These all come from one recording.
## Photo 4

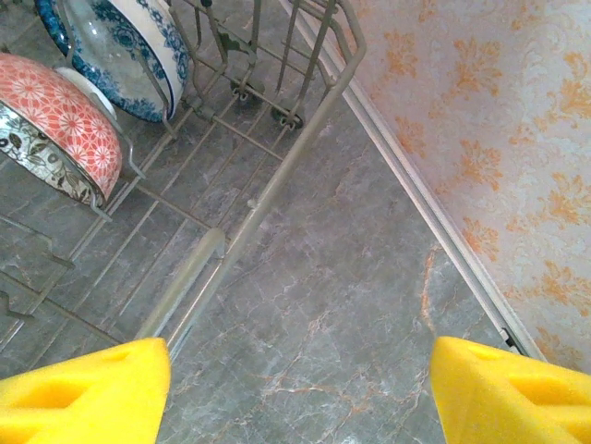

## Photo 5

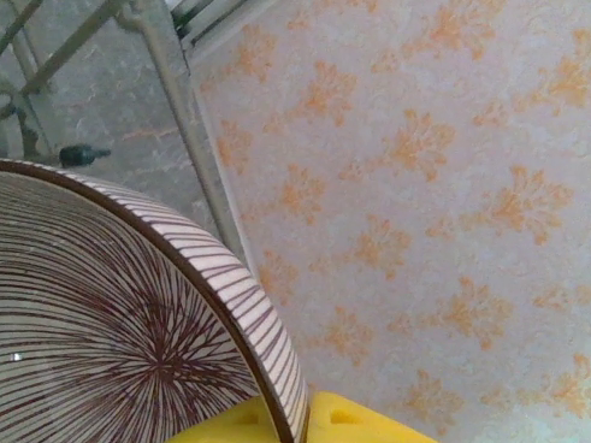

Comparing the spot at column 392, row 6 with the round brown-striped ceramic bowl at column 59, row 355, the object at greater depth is the spot at column 392, row 6.
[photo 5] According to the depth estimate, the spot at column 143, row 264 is 0.121 metres from the camera.
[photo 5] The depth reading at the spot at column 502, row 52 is 0.333 metres.
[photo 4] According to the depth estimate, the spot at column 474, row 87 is 0.323 metres from the camera.
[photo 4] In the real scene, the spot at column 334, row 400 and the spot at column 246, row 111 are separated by 0.283 metres, point to point.
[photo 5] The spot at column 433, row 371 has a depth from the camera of 0.394 metres.
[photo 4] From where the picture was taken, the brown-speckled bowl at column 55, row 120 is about 0.203 metres away.
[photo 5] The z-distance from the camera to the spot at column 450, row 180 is 0.365 metres.
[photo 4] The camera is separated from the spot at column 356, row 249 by 0.350 metres.
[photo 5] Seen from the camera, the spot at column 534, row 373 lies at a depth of 0.347 metres.
